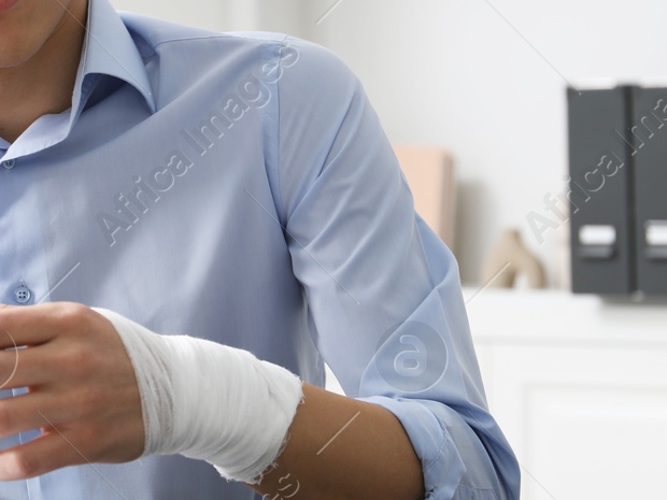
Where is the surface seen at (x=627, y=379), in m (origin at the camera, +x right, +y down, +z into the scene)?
(0.45, 0.20, 2.52)

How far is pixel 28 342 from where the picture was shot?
2.93ft

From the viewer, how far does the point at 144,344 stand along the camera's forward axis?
952 millimetres

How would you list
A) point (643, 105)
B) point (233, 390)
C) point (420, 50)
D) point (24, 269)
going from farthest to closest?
point (420, 50), point (643, 105), point (24, 269), point (233, 390)

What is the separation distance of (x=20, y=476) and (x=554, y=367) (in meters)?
1.77

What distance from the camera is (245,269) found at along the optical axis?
128 centimetres

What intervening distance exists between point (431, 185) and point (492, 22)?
314 mm

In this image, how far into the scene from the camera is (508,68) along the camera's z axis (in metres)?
2.83

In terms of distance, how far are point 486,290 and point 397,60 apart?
507 mm

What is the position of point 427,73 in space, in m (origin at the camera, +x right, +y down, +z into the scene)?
(0.17, -0.32, 2.89)

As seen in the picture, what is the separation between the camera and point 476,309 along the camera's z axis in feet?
8.54

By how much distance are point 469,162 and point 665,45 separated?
395 millimetres

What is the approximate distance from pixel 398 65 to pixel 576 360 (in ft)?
2.19

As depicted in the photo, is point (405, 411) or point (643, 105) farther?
point (643, 105)

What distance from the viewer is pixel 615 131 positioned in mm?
2448

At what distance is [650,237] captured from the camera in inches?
97.0

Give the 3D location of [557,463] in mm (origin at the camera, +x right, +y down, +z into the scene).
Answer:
(344, 329, 2552)

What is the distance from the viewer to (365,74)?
2932 mm

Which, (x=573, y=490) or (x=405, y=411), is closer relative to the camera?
(x=405, y=411)

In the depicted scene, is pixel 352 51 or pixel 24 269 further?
pixel 352 51

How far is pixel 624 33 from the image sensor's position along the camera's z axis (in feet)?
9.01

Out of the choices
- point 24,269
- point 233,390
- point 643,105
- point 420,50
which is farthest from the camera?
point 420,50

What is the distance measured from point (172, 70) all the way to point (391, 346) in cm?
31
